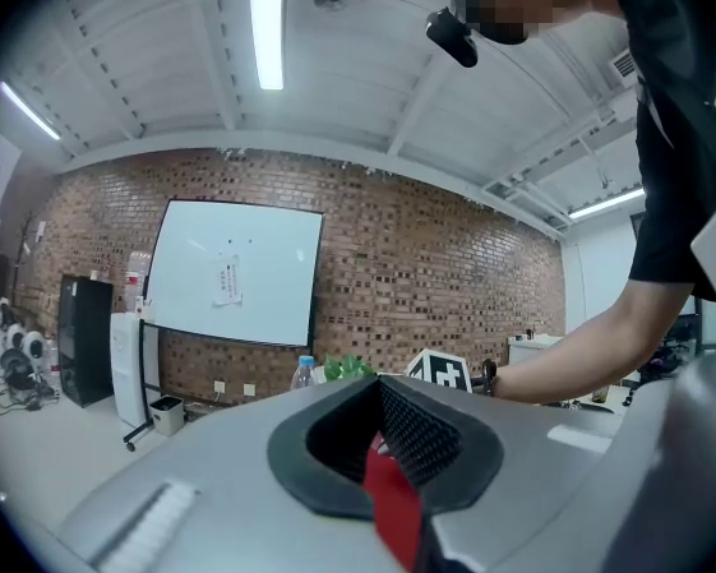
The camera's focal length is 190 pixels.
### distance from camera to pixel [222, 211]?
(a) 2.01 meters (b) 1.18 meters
(b) 1.18 meters

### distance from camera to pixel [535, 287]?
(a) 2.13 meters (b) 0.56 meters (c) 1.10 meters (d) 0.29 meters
(a) 2.13 meters

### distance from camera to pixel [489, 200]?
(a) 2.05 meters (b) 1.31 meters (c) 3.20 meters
(a) 2.05 meters

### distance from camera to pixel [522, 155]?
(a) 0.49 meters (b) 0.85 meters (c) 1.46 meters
(c) 1.46 meters

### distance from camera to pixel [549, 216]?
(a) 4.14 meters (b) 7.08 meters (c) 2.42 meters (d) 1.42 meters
(c) 2.42 meters

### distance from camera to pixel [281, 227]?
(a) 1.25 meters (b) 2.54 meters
(a) 1.25 meters

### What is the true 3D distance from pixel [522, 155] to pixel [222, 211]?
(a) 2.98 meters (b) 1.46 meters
(a) 2.98 meters

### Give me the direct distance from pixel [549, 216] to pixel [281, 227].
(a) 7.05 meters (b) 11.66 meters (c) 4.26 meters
(c) 4.26 meters

